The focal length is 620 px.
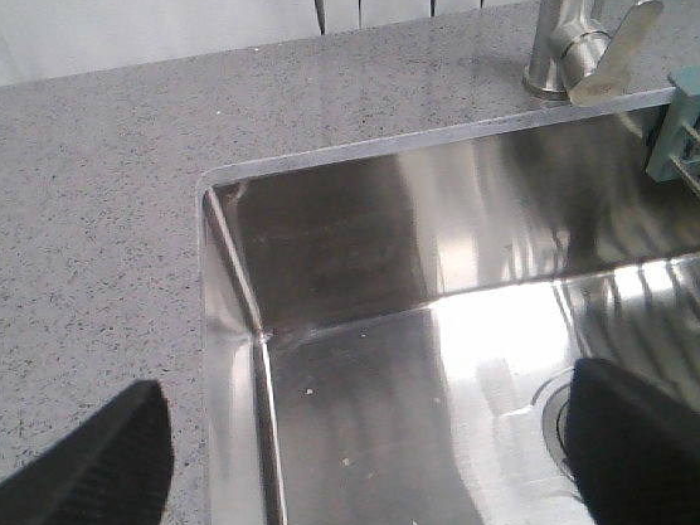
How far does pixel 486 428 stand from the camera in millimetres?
529

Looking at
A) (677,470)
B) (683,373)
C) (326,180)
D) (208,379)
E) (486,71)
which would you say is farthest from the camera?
(683,373)

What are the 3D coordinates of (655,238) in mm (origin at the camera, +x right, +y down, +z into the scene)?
(288, -23, 615)

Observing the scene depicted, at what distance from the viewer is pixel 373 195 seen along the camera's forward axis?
495 millimetres

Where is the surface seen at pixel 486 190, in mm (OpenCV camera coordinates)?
(111, -59, 519)

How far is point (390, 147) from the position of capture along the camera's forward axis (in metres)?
0.47

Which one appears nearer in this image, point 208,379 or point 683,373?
point 208,379

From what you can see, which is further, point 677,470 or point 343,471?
point 343,471

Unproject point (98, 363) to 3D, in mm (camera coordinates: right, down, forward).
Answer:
(-139, 56, 346)

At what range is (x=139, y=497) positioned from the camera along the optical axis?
0.313ft

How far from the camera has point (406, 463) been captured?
507 mm

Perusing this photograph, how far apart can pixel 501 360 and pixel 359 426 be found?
0.465ft

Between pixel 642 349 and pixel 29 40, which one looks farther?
pixel 642 349

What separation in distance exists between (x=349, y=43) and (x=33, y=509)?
533 mm

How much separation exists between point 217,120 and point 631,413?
0.44 meters

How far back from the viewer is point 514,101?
0.49 m

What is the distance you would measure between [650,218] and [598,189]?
79 millimetres

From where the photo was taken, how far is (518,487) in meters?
0.50

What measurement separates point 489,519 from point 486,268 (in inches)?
8.79

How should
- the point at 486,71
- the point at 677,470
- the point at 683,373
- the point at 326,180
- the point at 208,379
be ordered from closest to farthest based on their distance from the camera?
the point at 677,470, the point at 208,379, the point at 326,180, the point at 486,71, the point at 683,373

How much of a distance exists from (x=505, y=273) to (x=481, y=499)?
0.21m

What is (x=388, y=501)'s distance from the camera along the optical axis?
0.49 meters

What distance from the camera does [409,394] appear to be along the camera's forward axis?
1.796ft
